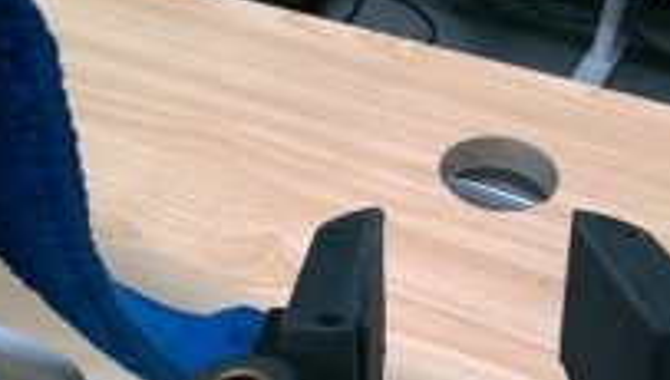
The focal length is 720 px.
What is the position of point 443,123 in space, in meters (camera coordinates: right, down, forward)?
(0.050, -0.030, 0.324)

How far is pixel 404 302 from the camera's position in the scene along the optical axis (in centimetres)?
24.6

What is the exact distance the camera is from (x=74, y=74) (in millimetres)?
365

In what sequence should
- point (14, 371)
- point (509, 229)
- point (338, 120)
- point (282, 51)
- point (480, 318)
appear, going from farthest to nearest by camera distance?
point (282, 51) → point (338, 120) → point (509, 229) → point (480, 318) → point (14, 371)

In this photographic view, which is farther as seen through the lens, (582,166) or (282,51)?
(282,51)

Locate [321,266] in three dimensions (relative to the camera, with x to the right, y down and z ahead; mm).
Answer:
(-1, 10, 91)

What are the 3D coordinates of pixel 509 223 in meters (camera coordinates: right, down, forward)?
(0.068, 0.013, 0.274)

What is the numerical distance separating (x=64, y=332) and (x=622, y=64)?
153.3cm

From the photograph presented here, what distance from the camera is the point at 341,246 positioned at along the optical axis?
0.097 m

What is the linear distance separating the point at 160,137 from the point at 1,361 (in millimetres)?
137

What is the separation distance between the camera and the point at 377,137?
31.9 cm

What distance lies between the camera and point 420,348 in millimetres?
230

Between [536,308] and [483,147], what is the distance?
92mm

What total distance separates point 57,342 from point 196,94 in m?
0.142

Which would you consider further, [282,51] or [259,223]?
[282,51]

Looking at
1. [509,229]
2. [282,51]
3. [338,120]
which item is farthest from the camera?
[282,51]

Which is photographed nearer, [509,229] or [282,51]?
[509,229]

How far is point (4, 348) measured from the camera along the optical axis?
206 mm

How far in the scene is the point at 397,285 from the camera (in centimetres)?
25.1

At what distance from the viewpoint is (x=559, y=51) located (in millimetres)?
1610

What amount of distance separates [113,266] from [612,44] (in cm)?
142.6

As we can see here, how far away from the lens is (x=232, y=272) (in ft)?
0.852

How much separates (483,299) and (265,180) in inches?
4.10
